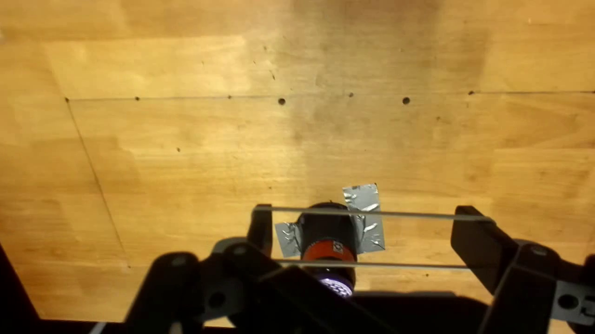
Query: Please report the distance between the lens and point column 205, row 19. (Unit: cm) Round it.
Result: 40 centimetres
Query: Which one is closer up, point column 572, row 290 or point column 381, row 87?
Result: point column 572, row 290
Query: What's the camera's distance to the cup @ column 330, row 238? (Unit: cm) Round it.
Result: 45 centimetres
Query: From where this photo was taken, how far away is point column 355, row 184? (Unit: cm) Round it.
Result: 49 centimetres
